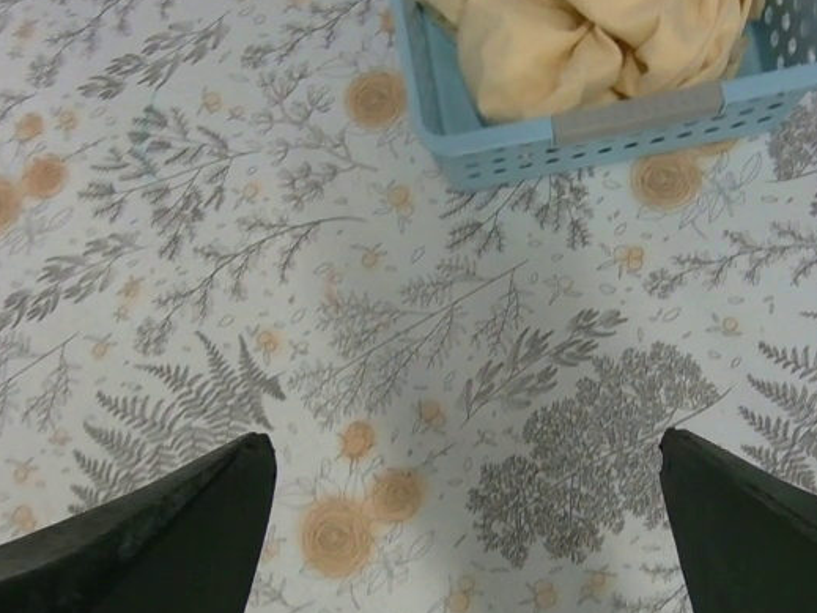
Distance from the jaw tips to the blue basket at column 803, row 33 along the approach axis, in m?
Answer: Around 0.264 m forward.
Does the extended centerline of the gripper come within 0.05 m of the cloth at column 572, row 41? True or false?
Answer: false
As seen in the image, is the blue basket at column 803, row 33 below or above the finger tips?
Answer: In the image, the blue basket at column 803, row 33 is above the finger tips.
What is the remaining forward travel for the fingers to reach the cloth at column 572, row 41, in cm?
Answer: 27.5 cm.
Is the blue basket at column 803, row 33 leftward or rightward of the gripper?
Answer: Going by the photo, right.
